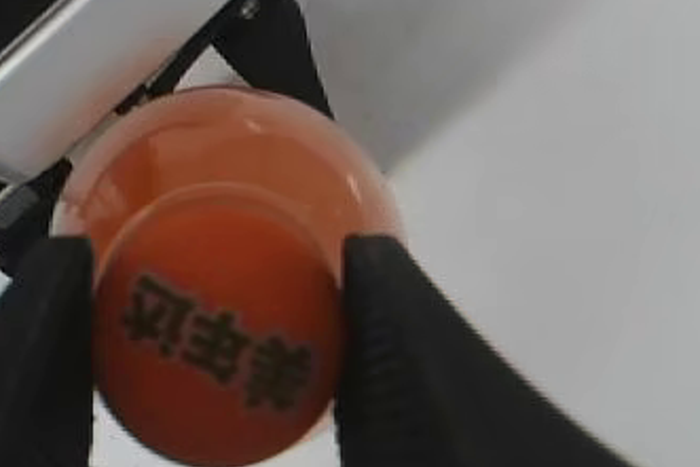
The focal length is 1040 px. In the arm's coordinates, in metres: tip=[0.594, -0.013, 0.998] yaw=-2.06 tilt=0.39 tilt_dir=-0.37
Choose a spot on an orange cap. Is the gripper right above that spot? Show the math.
Orange cap: pixel (220, 337)
Where the gripper would land: (221, 317)
Error right in the picture ≈ 0.000 m
Error up in the picture ≈ 0.000 m
Picture right, in the arm's axes = (cos(yaw), sin(yaw)) = (cos(-2.06), sin(-2.06)) = (-0.470, -0.883)
Picture up, in the arm's axes = (-sin(yaw), cos(yaw)) = (0.883, -0.470)
Move = error right · picture right + error up · picture up = 0.000 · (-0.470, -0.883) + 0.000 · (0.883, -0.470) = (0.000, 0.000) m
Target = tip + move = (0.594, -0.013) + (0.000, 0.000) = (0.594, -0.013) m
Length of the move = √(0.000² + 0.000²) = 0.000 m
Lined up (within 0.02 m)? 0.000 < 0.02, so yes
